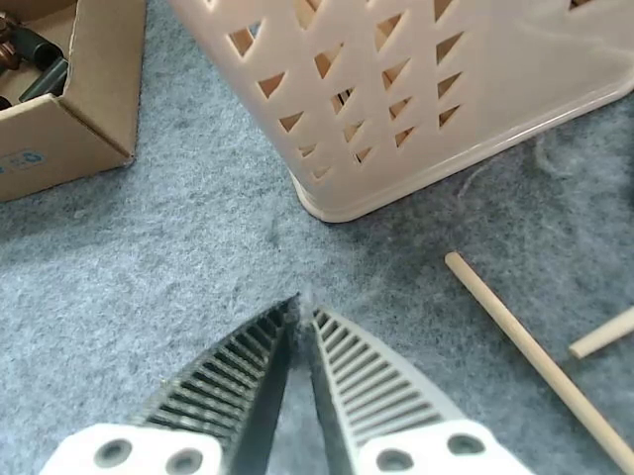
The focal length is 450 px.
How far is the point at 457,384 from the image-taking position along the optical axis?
0.484 feet

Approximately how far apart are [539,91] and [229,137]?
13.5 cm

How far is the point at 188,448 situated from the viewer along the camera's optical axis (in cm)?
7.3

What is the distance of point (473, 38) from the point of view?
0.120m

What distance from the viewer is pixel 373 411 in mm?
88

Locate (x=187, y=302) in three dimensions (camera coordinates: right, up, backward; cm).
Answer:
(-5.4, -2.7, -18.9)

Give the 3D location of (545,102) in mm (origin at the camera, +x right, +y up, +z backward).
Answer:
(81, 48, -159)

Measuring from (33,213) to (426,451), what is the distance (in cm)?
24.1

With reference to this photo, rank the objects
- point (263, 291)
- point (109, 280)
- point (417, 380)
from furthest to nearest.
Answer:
1. point (109, 280)
2. point (263, 291)
3. point (417, 380)

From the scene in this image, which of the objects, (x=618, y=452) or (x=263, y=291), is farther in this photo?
(x=263, y=291)

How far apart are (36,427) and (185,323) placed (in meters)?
0.078

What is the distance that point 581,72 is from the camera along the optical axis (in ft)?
0.493

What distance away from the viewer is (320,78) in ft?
0.377

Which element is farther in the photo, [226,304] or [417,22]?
[226,304]

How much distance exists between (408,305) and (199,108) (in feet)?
0.485

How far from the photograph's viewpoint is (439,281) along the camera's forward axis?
16.2 cm

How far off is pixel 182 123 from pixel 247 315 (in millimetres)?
112

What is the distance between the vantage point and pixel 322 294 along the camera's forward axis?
17.3 cm

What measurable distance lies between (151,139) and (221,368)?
0.550ft

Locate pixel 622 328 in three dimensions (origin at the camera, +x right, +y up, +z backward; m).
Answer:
(0.094, -0.028, -0.137)

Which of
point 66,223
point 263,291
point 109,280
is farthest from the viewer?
point 66,223

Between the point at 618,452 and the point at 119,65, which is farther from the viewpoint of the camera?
the point at 119,65

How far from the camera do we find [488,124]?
160mm
